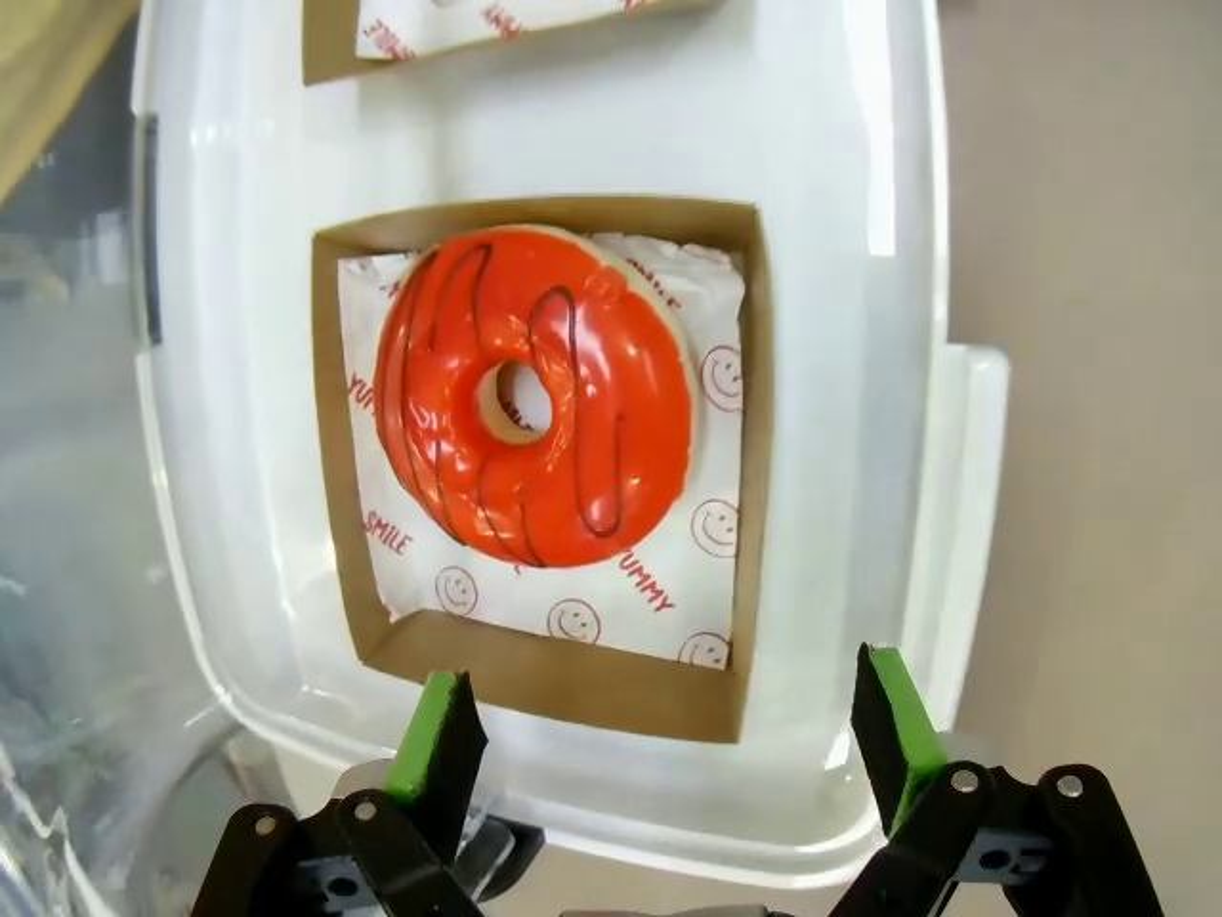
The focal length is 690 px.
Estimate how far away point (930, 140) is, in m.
0.140
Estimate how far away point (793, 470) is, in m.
0.189
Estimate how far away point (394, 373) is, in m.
0.179
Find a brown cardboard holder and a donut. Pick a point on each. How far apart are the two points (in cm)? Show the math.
Brown cardboard holder: at (556, 684), depth: about 21.1 cm
Donut: at (621, 409), depth: about 16.3 cm
Offset across the image: about 8.4 cm
Depth offset = 21.1 - 16.3 = 4.8 cm
Distance = sqrt(offset across the image^2 + depth offset^2) = sqrt(8.4^2 + 4.8^2) = 9.7 cm
